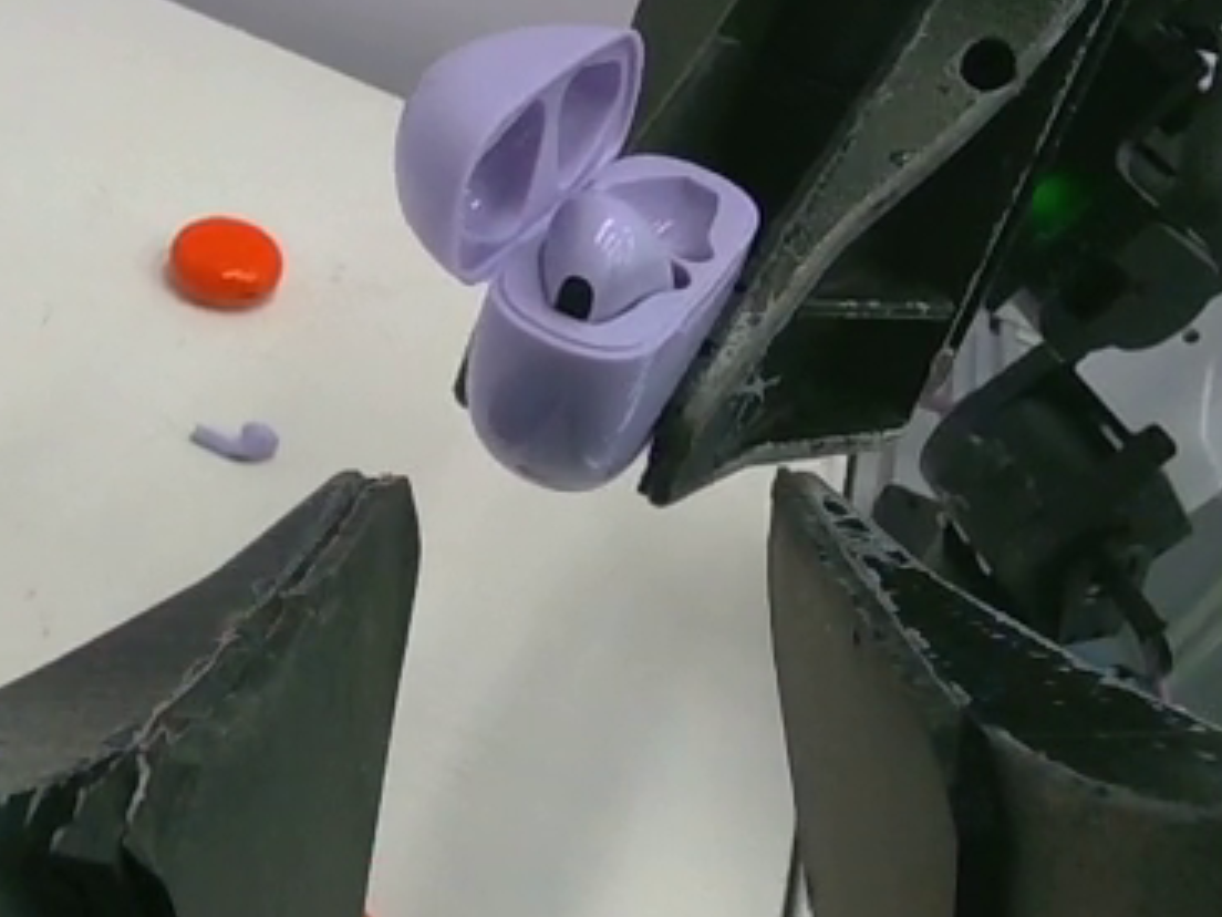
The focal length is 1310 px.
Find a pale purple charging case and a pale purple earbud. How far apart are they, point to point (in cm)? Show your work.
Pale purple charging case: pixel (519, 124), depth ≈ 14.3 cm
Pale purple earbud: pixel (606, 264), depth ≈ 13.6 cm
Offset across the image ≈ 1.8 cm
Depth offset = 14.3 - 13.6 = 0.7 cm
Straight-line distance = √(offset across the image² + depth offset²) = √(1.8² + 0.7²) = 1.9 cm
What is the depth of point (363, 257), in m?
0.63
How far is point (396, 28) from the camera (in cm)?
78.4
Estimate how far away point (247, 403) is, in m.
0.53
